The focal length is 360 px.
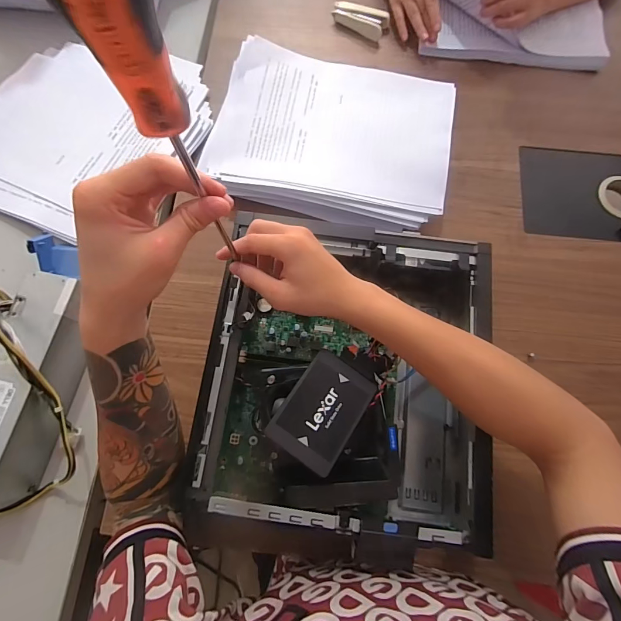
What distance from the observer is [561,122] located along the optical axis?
0.570 meters

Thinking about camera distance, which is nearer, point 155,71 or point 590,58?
point 155,71

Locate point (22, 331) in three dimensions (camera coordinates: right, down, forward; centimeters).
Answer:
(-32.8, 2.4, 40.5)

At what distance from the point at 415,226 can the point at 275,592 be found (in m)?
0.443

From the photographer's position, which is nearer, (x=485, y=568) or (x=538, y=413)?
(x=538, y=413)

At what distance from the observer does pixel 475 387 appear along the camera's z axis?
1.010ft

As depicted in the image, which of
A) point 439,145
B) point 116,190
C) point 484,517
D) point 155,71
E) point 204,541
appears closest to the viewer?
point 155,71

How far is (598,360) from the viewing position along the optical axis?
0.471m

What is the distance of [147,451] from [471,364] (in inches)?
11.72

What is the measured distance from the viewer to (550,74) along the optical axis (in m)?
0.595

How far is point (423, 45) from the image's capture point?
1.917ft

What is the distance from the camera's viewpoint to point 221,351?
1.225 feet

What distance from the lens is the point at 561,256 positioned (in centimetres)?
50.7

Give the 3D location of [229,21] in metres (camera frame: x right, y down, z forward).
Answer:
(-0.139, -0.496, 0.611)

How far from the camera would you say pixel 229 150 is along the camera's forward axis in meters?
0.486

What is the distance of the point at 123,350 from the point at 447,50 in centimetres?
66.9

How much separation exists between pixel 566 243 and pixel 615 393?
0.697 ft

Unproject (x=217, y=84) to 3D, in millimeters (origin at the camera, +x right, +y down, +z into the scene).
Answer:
(-151, -367, 577)

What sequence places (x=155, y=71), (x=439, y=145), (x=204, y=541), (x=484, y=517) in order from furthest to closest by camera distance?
1. (x=204, y=541)
2. (x=439, y=145)
3. (x=484, y=517)
4. (x=155, y=71)

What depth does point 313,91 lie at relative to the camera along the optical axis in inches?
20.19

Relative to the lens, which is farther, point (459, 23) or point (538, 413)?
point (459, 23)

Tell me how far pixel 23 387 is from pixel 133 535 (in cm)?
19.2

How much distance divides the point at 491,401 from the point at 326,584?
0.728ft
